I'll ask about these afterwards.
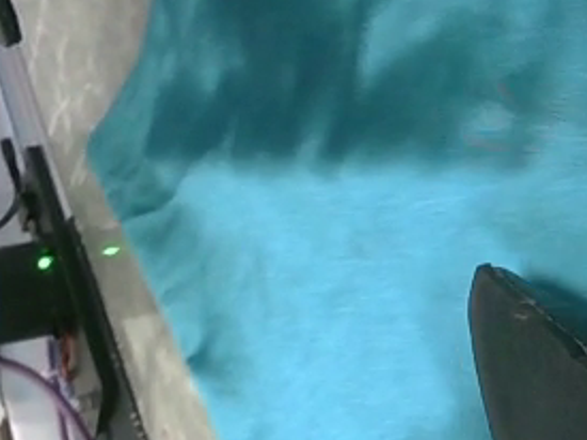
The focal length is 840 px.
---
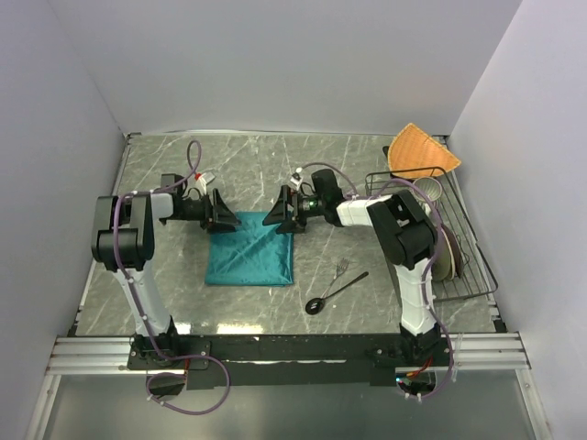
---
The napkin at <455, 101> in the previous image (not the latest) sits 17 centimeters from the camera.
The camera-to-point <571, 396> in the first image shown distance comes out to 10 centimeters.
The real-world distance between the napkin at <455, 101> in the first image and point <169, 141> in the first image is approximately 17 centimeters.
